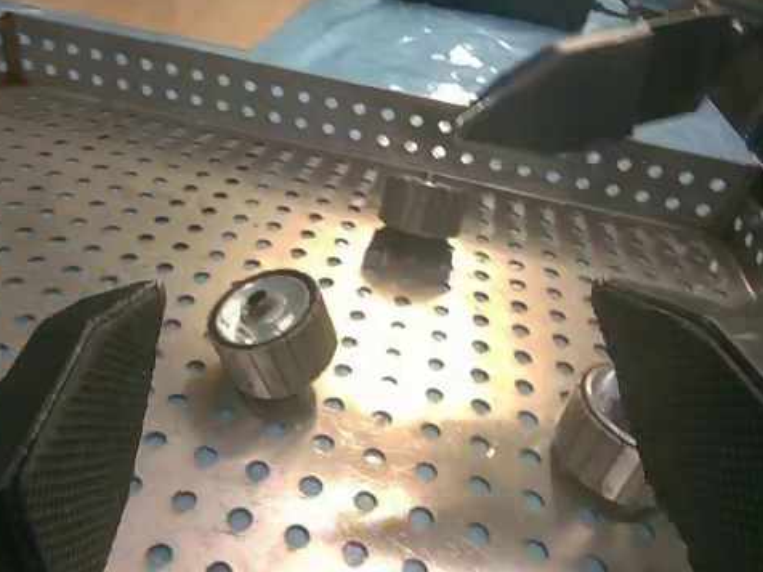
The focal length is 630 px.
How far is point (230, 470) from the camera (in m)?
0.168
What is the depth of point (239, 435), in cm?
17.8
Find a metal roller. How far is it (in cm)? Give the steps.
Pixel: (271, 329)
Edge pixels: (221, 360), (326, 308)
Span in pixels = sqrt((326 - 221)^2 + (360 - 308)^2) = 117 px
Physical span ≈ 3.4 cm
Depth = focal length * physical span / span in pixels = 630 * 3.4 / 117 = 18.3 cm
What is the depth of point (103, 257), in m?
0.234
